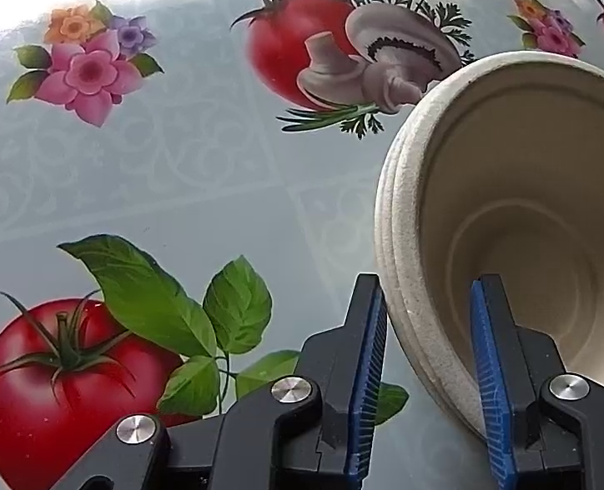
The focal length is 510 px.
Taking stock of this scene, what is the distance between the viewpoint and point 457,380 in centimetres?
10.4

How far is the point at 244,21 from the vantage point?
0.653 feet

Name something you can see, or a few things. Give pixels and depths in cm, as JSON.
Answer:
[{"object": "table", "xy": [110, 135], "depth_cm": 16.7}]

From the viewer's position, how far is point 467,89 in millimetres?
132

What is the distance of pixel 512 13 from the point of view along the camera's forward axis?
0.829 ft

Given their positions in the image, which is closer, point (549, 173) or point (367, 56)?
point (549, 173)

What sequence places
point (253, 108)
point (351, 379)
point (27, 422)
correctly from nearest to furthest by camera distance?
point (351, 379) < point (27, 422) < point (253, 108)

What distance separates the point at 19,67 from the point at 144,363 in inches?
4.55

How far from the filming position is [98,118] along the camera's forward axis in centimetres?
16.7

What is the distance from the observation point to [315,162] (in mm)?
185

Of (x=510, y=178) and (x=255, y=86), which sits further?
(x=255, y=86)

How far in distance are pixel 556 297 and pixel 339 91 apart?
0.12 metres

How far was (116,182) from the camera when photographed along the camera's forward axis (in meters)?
0.16

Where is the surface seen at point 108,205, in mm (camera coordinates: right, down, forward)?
(-63, -11, 159)

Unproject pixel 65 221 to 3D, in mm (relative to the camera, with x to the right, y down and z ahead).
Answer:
(-77, -5, 153)

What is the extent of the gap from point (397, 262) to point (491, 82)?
0.218ft

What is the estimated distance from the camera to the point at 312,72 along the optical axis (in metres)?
0.20
